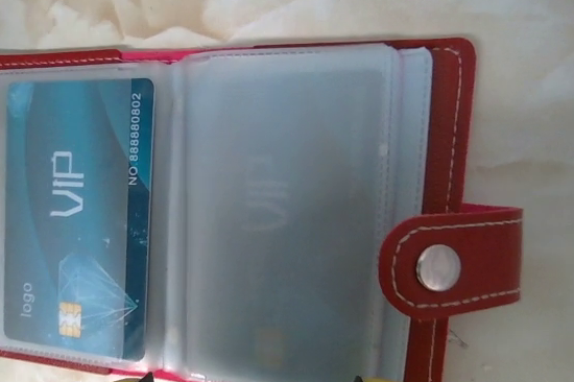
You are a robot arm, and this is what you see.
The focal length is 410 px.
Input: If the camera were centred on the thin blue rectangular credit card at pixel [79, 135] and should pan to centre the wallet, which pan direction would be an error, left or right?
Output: left
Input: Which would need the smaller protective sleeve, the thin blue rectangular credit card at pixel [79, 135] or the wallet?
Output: the thin blue rectangular credit card
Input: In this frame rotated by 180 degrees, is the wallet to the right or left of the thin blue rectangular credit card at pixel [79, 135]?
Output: left
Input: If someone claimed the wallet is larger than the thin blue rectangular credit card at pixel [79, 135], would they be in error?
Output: no
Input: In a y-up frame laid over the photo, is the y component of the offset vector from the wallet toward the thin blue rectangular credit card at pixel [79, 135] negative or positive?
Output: positive
